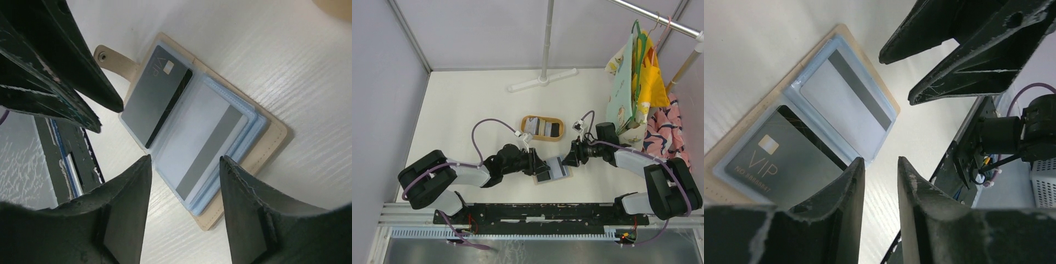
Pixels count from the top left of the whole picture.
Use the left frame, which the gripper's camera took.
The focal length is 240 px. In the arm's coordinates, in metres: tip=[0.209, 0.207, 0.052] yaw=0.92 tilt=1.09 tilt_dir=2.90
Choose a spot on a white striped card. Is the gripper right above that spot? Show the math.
White striped card: at (203, 143)
Spot straight below the gripper: (215, 157)
Offset right in the image ≈ -0.011 m
Offset up in the image ≈ 0.011 m
Image right, in the arm's axes = (cos(yaw), sin(yaw)) = (cos(0.92), sin(0.92)) = (0.606, 0.796)
Image up, in the arm's axes = (-sin(yaw), cos(yaw)) = (-0.796, 0.606)
Move = offset right × image right + offset up × image up = -0.011 × (0.606, 0.796) + 0.011 × (-0.796, 0.606) = (-0.015, -0.002) m
New position = tip + move = (0.209, 0.207) + (-0.015, -0.002) = (0.194, 0.205) m
Distance to move = √((-0.015)² + (-0.002)²) = 0.015 m
Lined up (within 0.02 m)? 0.015 < 0.02, so yes
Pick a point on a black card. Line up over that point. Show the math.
Black card: at (156, 99)
Spot straight below the gripper: (215, 157)
Offset right in the image ≈ -0.065 m
Offset up in the image ≈ 0.052 m
Image right, in the arm's axes = (cos(yaw), sin(yaw)) = (cos(0.92), sin(0.92)) = (0.606, 0.796)
Image up, in the arm's axes = (-sin(yaw), cos(yaw)) = (-0.796, 0.606)
Move = offset right × image right + offset up × image up = -0.065 × (0.606, 0.796) + 0.052 × (-0.796, 0.606) = (-0.081, -0.020) m
New position = tip + move = (0.209, 0.207) + (-0.081, -0.020) = (0.128, 0.187) m
Distance to move = √((-0.081)² + (-0.020)²) = 0.083 m
Lined up to begin with (within 0.02 m)? 0.083 ≥ 0.02, so no
